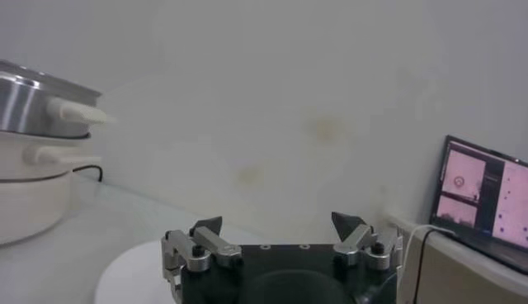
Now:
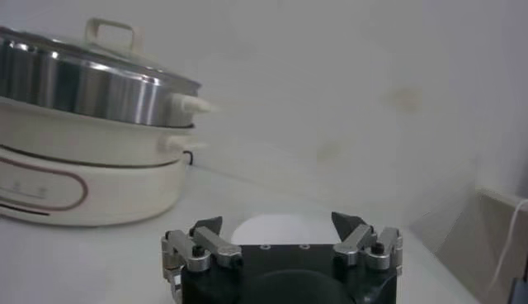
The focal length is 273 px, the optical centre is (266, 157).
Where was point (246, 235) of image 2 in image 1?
[132, 262]
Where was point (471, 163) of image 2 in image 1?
[379, 191]
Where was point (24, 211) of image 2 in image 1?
out of view
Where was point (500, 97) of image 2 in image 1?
[401, 133]
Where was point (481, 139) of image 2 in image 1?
[387, 170]
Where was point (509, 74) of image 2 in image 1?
[408, 114]
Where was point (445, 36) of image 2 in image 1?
[358, 75]
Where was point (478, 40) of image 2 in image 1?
[385, 82]
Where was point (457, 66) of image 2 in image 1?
[368, 103]
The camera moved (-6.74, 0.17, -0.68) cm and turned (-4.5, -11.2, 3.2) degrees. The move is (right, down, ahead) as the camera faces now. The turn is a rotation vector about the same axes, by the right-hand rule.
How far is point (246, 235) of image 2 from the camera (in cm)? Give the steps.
Same point in image 1: (132, 262)
Lens distortion: small
With the camera's turn undone = (132, 262) rotated by (4.5, 11.2, -3.2) degrees = (200, 237)
Disparity in x = 200 − 246 = -46 px
Pixels from centre = 200 − 266 = -66 px
Depth = (focal length × move right − pixels from centre × move ahead) / disparity = (273 × (-6.74) − (-66) × (-0.68)) / (-46) = (-1840.02 − 44.88) / (-46) = -1884.9 / (-46) = 41.0 cm
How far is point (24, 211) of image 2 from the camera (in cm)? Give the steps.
Same point in image 1: out of view, so can't triangulate
Depth by eye ≈ 32.3 cm
